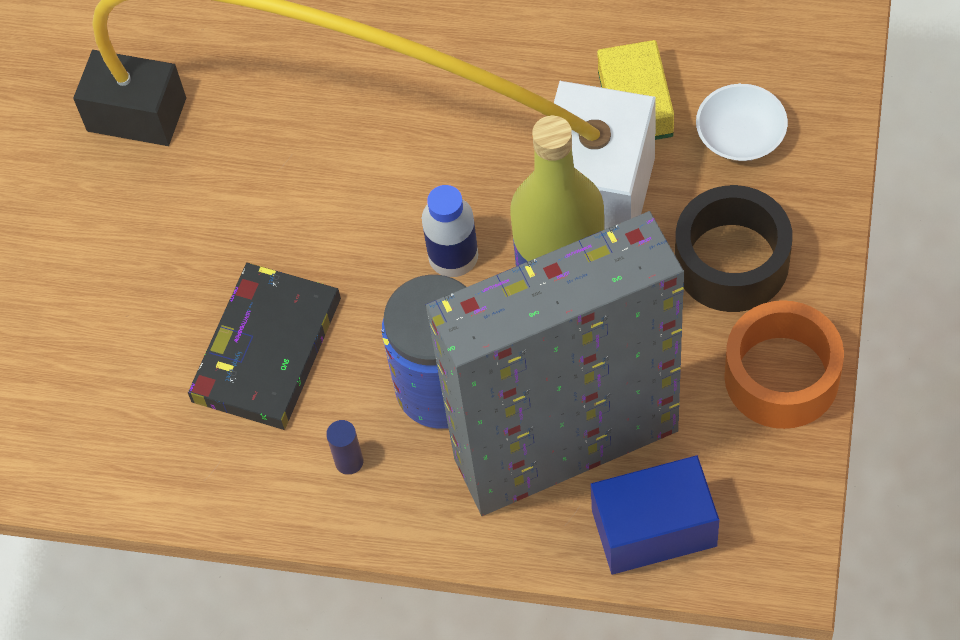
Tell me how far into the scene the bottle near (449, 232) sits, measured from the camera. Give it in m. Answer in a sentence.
That's 1.89 meters.
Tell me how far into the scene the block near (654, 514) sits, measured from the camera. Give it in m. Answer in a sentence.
That's 1.77 meters.
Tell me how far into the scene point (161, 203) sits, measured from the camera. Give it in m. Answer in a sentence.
That's 2.01 meters.
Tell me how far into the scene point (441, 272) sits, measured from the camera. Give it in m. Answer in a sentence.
That's 1.95 meters.
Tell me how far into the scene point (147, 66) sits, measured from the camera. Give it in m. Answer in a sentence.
That's 2.01 meters.
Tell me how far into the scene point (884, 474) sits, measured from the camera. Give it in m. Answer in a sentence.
That's 2.59 meters.
